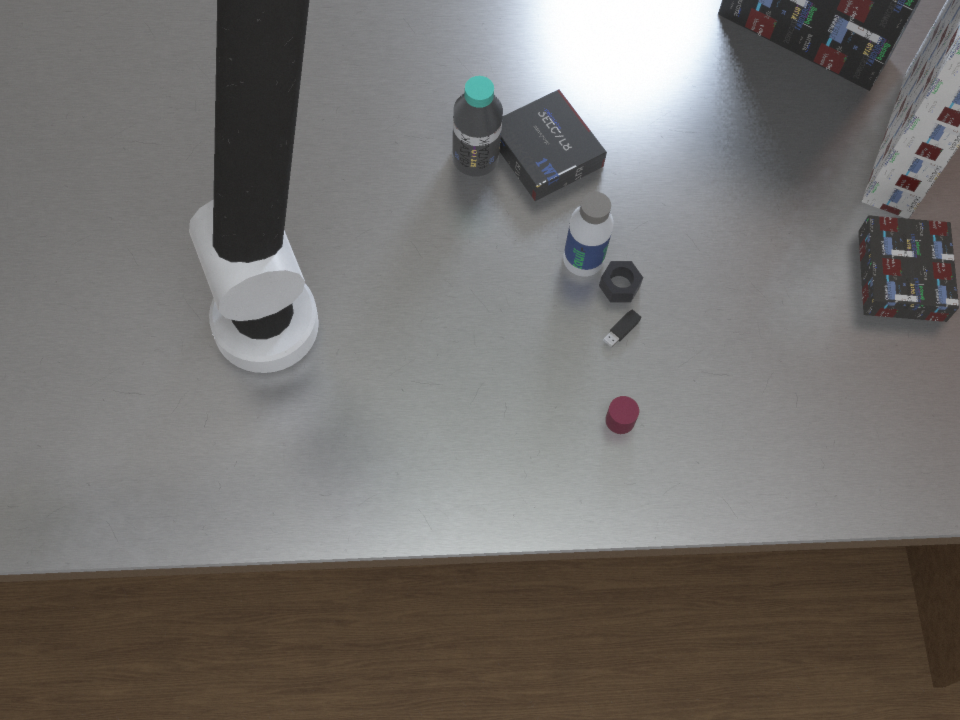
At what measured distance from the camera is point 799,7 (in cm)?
136.7

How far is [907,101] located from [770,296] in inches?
9.99

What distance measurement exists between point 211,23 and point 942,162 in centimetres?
82.3

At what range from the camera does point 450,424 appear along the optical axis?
48.11 inches

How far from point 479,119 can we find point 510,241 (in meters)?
0.136

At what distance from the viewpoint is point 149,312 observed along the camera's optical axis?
1261 mm

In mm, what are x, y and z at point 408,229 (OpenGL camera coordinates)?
(-77, 140, -1312)

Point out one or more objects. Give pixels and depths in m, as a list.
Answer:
- nut (625, 272): 1.288 m
- cylinder (622, 415): 1.203 m

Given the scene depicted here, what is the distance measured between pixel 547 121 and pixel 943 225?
43.7 cm

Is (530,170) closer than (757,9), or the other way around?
(530,170)

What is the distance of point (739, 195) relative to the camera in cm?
134.5

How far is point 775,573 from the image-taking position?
2120mm

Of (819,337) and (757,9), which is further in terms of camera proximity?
(757,9)

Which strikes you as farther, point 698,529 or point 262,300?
point 698,529

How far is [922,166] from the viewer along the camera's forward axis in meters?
1.257

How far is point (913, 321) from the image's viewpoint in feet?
4.227

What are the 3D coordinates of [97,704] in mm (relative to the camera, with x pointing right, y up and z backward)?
(-624, -562, -1990)

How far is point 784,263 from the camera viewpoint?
1312 mm
